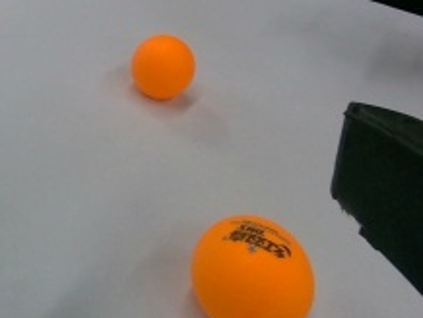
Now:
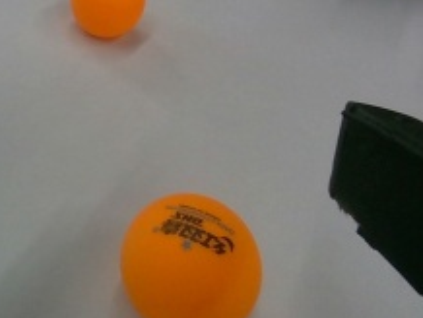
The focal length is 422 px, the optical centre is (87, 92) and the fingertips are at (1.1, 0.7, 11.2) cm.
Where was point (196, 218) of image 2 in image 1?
[258, 229]
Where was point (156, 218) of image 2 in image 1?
[224, 230]
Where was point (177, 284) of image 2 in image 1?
[245, 281]
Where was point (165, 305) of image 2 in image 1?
[234, 301]
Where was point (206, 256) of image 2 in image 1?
[269, 259]
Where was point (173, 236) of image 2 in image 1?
[240, 242]
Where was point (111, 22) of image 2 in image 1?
[167, 83]
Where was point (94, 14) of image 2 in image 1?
[151, 76]
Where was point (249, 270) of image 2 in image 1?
[304, 273]
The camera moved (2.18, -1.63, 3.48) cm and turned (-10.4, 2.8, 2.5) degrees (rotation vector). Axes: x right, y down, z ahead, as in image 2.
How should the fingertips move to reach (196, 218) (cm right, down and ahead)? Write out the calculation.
Match in image 1: (258, 229)
Lens distortion: small
With the camera's turn undone = (258, 229) rotated by (10.4, -2.8, -2.5) degrees = (232, 140)
Disparity in y = 140 - 218 = -78 px
Pixels from centre = 140 - 92 = 48 px
Depth = (focal length × move down - pixels from centre × move ahead) / disparity = (422 × (-1.63) - 48 × 3.48) / (-78) = (-687.86 - 167.04) / (-78) = -854.9 / (-78) = 11.0 cm
Right of the camera = (x - centre x) × depth / focal length = (196 - 87) × 11.0 / 422 = 2.8 cm
Down from the camera = (y - centre y) × depth / focal length = (218 - 92) × 11.0 / 422 = 3.3 cm
Offset = (right, down, depth) - fingertips = (2.8, 3.3, 11.0) - (1.1, 0.7, 11.2) = (1.7, 2.6, -0.2) cm
Between the fingers? no
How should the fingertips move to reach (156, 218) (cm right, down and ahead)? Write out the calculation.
Match in image 1: (224, 230)
Lens distortion: small
With the camera's turn undone = (224, 230) rotated by (10.4, -2.8, -2.5) degrees = (201, 143)
Disparity in y = 143 - 218 = -75 px
Pixels from centre = 143 - 92 = 51 px
Depth = (focal length × move down - pixels from centre × move ahead) / disparity = (422 × (-1.63) - 51 × 3.48) / (-75) = (-687.86 - 177.48) / (-75) = -865.34 / (-75) = 11.5 cm
Right of the camera = (x - centre x) × depth / focal length = (156 - 87) × 11.5 / 422 = 1.9 cm
Down from the camera = (y - centre y) × depth / focal length = (218 - 92) × 11.5 / 422 = 3.4 cm
Offset = (right, down, depth) - fingertips = (1.9, 3.4, 11.5) - (1.1, 0.7, 11.2) = (0.8, 2.7, 0.3) cm
Between the fingers? no
